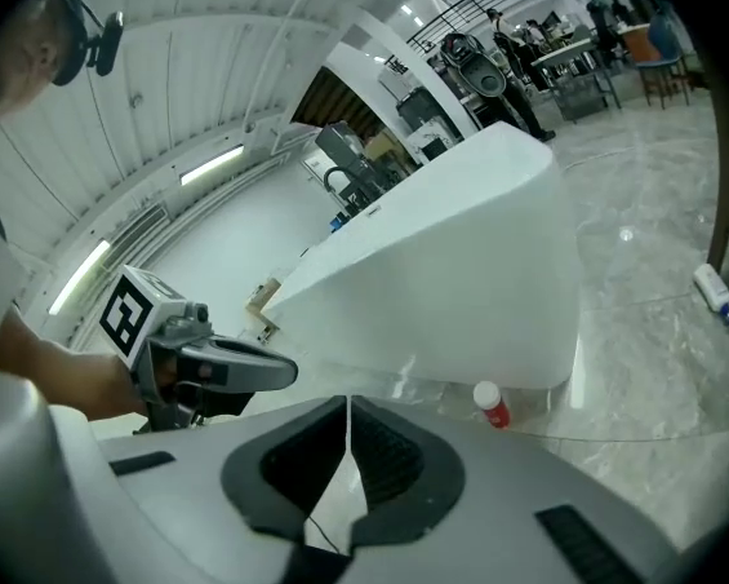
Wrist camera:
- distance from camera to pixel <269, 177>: 3808 millimeters
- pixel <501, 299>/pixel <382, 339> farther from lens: pixel <382, 339>
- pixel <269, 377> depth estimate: 129 millimeters
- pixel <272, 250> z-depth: 3701 millimeters
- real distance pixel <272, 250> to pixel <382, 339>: 3768 millimeters
